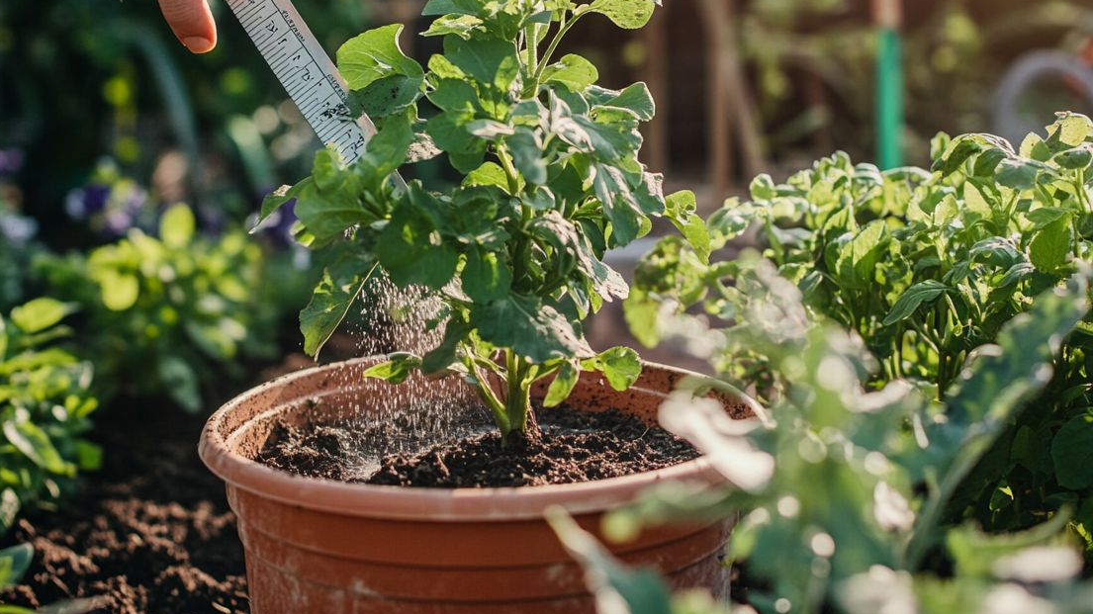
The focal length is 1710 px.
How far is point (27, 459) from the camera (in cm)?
128.3
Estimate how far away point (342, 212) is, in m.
0.89
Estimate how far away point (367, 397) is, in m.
1.12
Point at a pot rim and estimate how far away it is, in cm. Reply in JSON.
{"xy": [431, 499], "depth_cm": 85.9}
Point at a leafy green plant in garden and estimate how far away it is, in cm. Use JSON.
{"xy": [502, 185], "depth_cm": 95.4}
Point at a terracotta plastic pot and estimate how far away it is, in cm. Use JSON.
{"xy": [434, 564], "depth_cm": 87.5}
